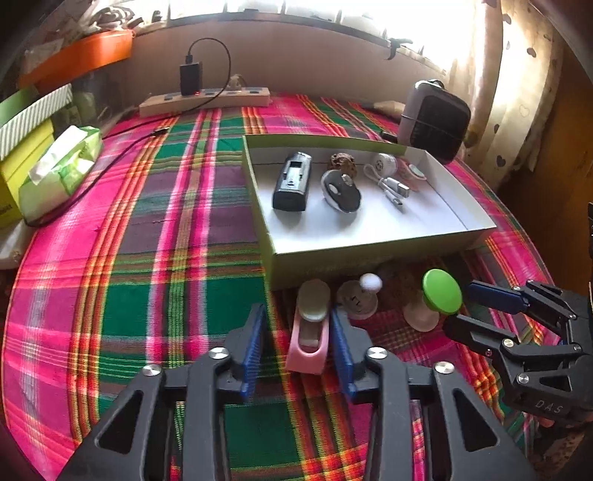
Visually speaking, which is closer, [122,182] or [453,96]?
[122,182]

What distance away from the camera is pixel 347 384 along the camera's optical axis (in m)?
0.070

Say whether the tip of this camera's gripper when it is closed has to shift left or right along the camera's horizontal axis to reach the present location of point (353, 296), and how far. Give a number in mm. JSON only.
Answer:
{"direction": "right", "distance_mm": 33}

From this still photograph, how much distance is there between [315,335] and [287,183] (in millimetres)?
117

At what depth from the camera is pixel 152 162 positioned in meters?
0.208

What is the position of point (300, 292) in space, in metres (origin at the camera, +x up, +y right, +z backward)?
(-0.021, 0.002, -0.119)

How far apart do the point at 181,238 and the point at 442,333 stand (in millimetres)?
204

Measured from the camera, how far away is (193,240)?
0.153 m

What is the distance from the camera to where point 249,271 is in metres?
0.145

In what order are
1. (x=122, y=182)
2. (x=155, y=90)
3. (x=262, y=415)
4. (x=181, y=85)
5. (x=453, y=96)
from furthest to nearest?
(x=155, y=90), (x=181, y=85), (x=453, y=96), (x=122, y=182), (x=262, y=415)

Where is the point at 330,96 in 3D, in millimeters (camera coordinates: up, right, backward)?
(405, 88, -493)

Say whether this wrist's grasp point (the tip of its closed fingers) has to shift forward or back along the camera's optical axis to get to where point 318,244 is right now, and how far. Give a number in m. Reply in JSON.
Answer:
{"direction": "forward", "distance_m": 0.034}

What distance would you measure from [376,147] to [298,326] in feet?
0.740

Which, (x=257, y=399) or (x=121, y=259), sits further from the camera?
(x=121, y=259)

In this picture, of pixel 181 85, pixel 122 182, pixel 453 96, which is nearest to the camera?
pixel 122 182

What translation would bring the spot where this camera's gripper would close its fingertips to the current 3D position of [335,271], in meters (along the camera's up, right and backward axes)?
(0.023, 0.024, -0.004)

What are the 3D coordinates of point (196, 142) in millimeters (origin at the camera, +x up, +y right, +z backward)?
(136, -125, -242)

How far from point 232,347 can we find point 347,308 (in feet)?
0.228

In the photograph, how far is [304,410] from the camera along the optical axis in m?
0.098

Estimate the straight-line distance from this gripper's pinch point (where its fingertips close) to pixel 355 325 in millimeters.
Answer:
39

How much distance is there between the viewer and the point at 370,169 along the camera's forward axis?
0.250 m

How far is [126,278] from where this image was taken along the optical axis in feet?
0.409

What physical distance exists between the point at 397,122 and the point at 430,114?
23.2 cm

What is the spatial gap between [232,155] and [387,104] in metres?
0.458

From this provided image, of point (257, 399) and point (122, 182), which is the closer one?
point (257, 399)

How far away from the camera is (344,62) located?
427 mm

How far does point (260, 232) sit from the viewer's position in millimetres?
138
